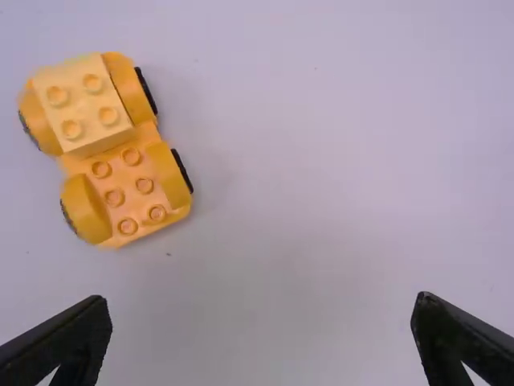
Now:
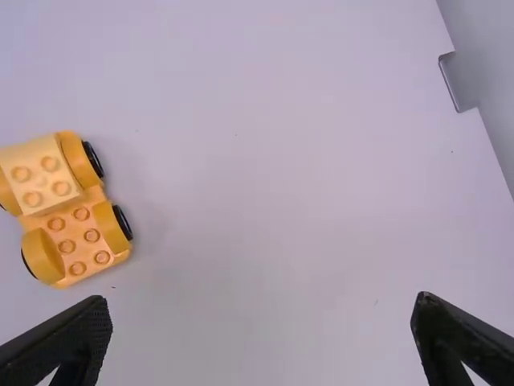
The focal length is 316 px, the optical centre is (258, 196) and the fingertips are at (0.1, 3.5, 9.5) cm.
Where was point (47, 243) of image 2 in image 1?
[91, 193]
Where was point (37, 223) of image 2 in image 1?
[79, 167]
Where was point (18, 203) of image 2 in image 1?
[55, 137]
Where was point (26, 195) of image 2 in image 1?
[66, 123]
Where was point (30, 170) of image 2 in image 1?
[69, 92]
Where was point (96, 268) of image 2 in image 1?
[150, 228]
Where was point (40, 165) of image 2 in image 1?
[82, 85]
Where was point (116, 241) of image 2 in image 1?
[174, 194]
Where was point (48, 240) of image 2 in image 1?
[92, 189]
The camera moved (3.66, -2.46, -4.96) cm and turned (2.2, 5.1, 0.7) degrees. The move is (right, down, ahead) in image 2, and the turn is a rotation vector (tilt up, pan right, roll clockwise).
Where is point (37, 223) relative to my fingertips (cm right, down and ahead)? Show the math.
Same point in image 1: (79, 167)
Lens distortion: small
Without the rotation = (79, 167) rotated by (-2.2, -5.1, -0.7) degrees = (40, 180)
Shift in y = 180 - 223 = -43 px
Pixels from centre = 180 - 196 = -16 px
Depth = (focal length * move down - pixels from centre * move ahead) / shift = (316 * (-2.46) - (-16) * (-4.96)) / (-43) = (-777.36 - 79.36) / (-43) = -856.72 / (-43) = 19.9 cm
Right of the camera ≈ -14.1 cm
Down from the camera ≈ 1.7 cm
From the fingertips = (right, down, depth) - fingertips = (-14.1, 1.7, 19.9) - (0.1, 3.5, 9.5) = (-14.2, -1.8, 10.4) cm
Between the fingers? no
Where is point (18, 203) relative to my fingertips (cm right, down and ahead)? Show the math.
Same point in image 1: (55, 137)
Lens distortion: small
Without the rotation = (55, 137) rotated by (-2.2, -5.1, -0.7) degrees = (14, 149)
Shift in y = 149 - 203 = -54 px
Pixels from centre = 149 - 196 = -47 px
Depth = (focal length * move down - pixels from centre * move ahead) / shift = (316 * (-2.46) - (-47) * (-4.96)) / (-54) = (-777.36 - 233.12) / (-54) = -1010.48 / (-54) = 18.7 cm
Right of the camera ≈ -14.4 cm
Down from the camera ≈ 0.4 cm
From the fingertips = (right, down, depth) - fingertips = (-14.4, 0.4, 18.7) - (0.1, 3.5, 9.5) = (-14.5, -3.1, 9.2) cm
Between the fingers? no
